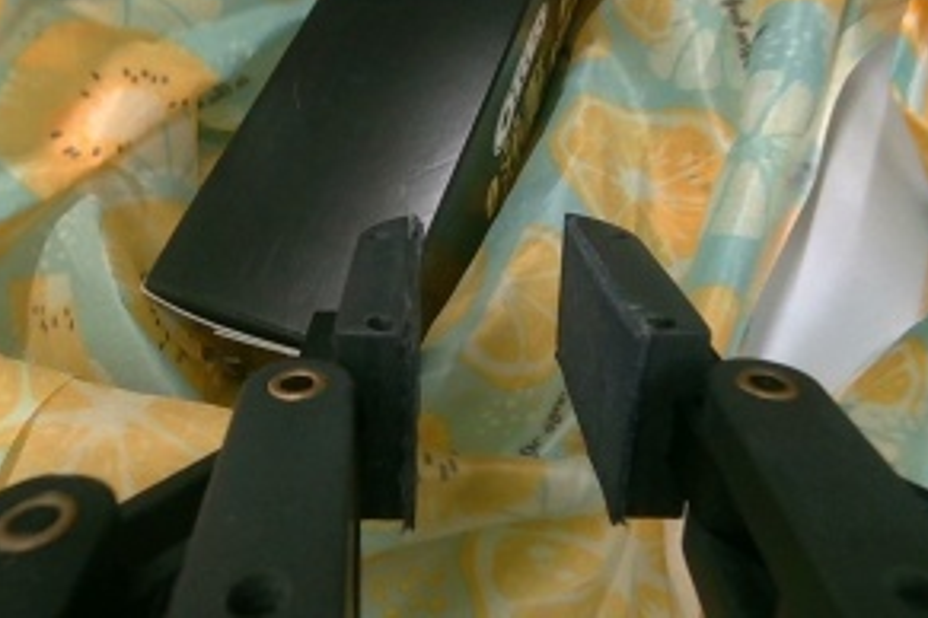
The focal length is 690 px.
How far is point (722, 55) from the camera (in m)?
0.174
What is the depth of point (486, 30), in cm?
15.2
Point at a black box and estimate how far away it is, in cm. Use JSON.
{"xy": [384, 132], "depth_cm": 14.2}
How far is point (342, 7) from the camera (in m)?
0.160
